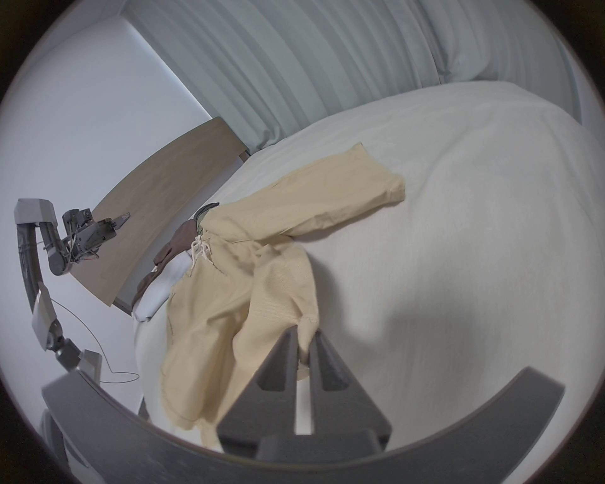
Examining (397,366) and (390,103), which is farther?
(390,103)

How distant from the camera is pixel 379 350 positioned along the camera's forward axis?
94mm

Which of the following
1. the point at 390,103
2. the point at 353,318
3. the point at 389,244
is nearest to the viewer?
the point at 353,318

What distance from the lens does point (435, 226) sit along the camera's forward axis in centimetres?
12.3

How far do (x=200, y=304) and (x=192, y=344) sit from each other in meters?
0.109

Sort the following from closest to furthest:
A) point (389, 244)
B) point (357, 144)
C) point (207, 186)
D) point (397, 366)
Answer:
point (397, 366), point (389, 244), point (357, 144), point (207, 186)

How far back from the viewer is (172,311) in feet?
0.849

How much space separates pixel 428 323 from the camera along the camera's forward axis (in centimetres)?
8.6

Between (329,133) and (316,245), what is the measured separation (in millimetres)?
564

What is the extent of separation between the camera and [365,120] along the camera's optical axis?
1.545ft

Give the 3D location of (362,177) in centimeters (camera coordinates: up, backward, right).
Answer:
(9.4, -21.9, 8.7)

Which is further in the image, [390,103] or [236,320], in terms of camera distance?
[390,103]

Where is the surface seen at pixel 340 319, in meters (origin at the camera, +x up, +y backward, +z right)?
(-0.062, -0.123, 0.031)

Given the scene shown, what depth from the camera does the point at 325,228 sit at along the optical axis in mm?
201

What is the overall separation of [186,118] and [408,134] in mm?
1501

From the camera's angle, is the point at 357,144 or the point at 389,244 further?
the point at 357,144

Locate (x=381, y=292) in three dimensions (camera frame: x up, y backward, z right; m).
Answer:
(-0.040, -0.119, 0.063)

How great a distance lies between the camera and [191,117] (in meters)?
0.944

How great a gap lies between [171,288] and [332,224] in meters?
0.418

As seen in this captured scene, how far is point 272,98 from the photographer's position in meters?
0.914

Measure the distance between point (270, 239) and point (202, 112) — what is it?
1571mm

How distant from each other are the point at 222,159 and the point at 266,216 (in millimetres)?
1231

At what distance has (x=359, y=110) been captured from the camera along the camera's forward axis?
0.663m
